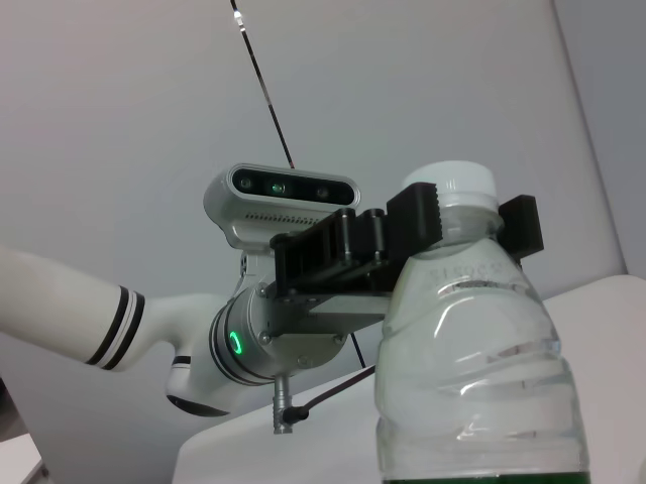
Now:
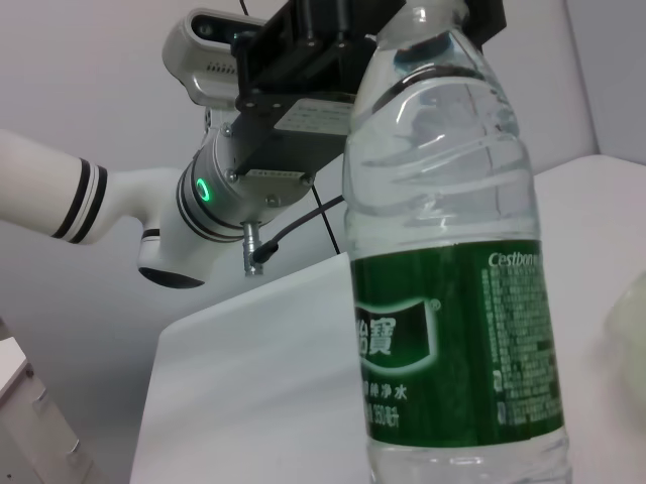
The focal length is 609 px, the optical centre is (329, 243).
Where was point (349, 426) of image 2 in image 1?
out of view
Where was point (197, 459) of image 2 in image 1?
out of view
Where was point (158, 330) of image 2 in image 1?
[179, 443]
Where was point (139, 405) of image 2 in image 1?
out of view
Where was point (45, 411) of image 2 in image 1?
out of view
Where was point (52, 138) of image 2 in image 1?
[90, 251]
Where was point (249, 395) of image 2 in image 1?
out of view
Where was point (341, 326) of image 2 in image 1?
[366, 451]
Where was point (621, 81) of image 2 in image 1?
[644, 206]
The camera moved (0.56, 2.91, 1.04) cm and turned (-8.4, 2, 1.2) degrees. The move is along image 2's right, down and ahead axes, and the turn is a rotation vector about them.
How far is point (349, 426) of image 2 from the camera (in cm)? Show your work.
Same point in image 1: out of view, so can't triangulate
Depth by eye ≈ 45.4 cm
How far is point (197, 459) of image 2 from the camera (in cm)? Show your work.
Same point in image 1: out of view, so can't triangulate
Depth by eye ≈ 48.3 cm
